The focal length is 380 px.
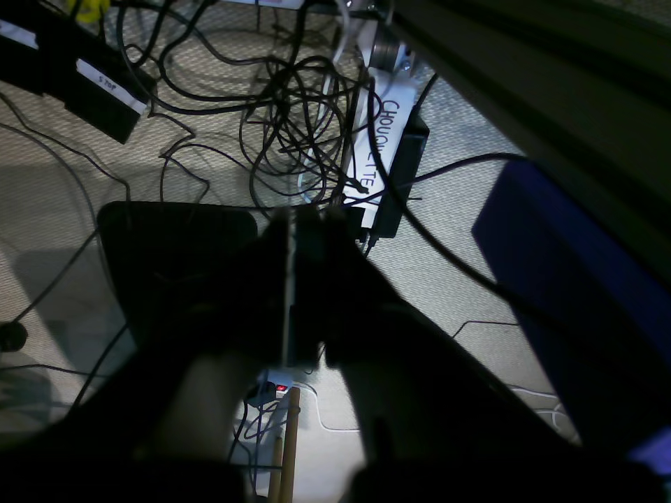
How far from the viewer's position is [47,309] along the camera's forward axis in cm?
69.0

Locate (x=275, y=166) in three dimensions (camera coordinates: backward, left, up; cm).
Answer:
(-54.3, 8.8, 12.2)

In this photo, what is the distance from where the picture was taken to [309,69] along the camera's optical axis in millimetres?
461

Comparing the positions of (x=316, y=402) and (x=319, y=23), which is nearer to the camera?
(x=319, y=23)

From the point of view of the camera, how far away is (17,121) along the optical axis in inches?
19.05

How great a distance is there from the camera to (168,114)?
49.0 cm

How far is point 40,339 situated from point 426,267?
31.63 inches

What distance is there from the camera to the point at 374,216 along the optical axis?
57.7 cm

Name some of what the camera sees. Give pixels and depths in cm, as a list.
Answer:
- labelled black box [394,140]: 49.6 cm

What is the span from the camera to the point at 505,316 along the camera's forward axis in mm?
845

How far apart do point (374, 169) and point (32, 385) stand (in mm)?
892

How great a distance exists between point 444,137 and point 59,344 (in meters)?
0.840

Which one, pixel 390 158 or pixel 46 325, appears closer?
pixel 390 158

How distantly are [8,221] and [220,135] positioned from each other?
1.298ft

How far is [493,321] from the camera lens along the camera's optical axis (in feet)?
2.783

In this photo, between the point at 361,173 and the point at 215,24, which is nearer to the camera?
the point at 215,24

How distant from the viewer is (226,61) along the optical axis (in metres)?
0.457

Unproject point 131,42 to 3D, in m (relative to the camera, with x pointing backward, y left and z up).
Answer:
(-0.435, 0.243, 0.249)
